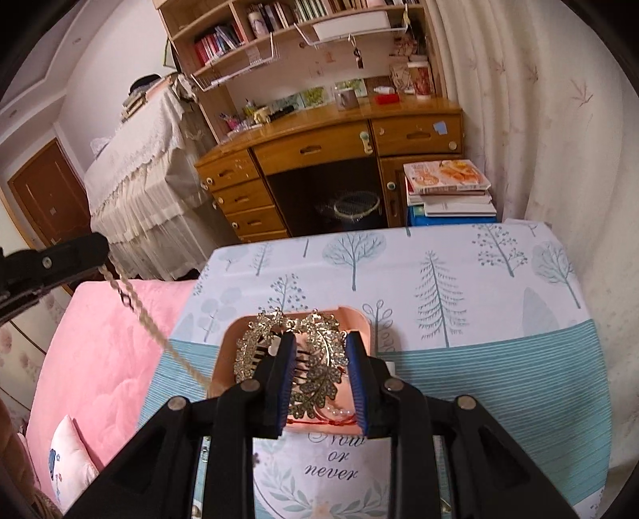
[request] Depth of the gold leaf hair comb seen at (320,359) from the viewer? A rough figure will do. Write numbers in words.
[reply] five inches
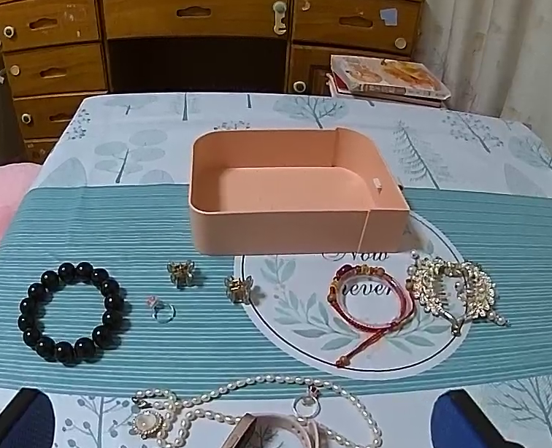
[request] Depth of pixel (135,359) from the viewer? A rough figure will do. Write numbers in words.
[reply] eleven inches
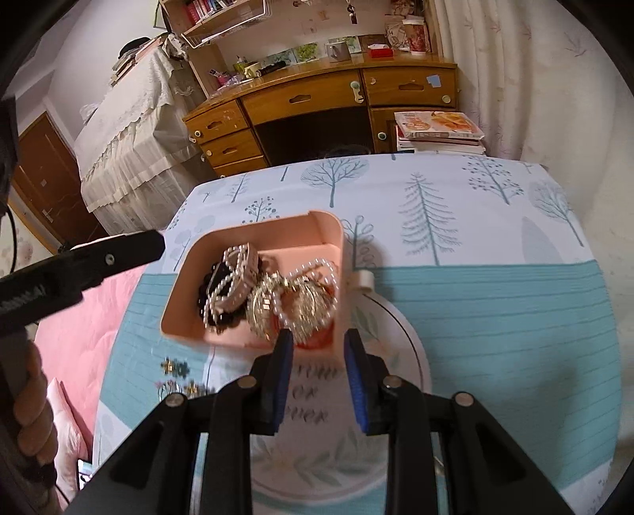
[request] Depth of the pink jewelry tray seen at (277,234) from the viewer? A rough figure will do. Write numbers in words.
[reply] ten inches
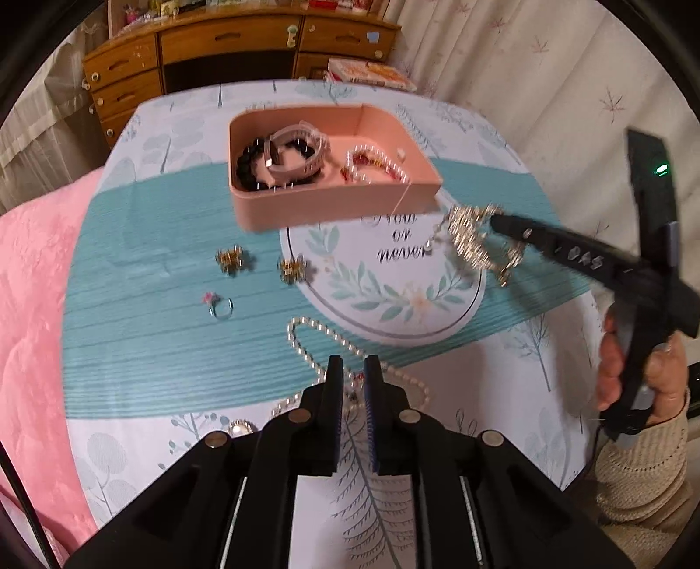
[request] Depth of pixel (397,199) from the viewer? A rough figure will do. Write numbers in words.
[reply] nine inches
